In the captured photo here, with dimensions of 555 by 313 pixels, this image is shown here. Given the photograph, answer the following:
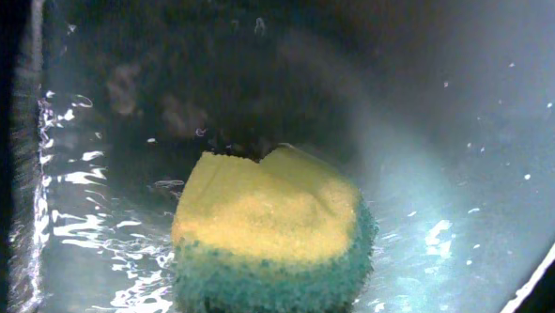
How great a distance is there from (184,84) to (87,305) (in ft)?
0.248

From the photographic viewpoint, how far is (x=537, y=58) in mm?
83

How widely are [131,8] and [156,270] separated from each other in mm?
70

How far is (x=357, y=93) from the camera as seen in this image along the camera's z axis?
77mm

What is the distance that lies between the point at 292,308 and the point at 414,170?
0.054 m

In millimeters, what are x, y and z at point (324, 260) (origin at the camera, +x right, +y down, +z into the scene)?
(10, 22, 65)

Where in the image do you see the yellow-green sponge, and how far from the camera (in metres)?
[270, 238], 0.064 metres

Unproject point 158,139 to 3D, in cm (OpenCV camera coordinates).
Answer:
(-2.9, -0.4, 7.4)

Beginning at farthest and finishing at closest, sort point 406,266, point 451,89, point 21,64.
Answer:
point 406,266, point 451,89, point 21,64

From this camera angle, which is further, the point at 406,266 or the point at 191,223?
the point at 406,266

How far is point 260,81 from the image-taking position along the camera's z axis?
0.240ft

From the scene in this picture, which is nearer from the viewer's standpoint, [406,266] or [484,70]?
[484,70]

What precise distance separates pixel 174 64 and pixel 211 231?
3.8cm

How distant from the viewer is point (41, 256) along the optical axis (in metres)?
0.084

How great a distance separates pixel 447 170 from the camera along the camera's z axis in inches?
3.67

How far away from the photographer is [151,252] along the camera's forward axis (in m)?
0.087

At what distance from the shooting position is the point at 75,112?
2.70 inches

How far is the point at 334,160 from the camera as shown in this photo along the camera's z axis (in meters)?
0.083
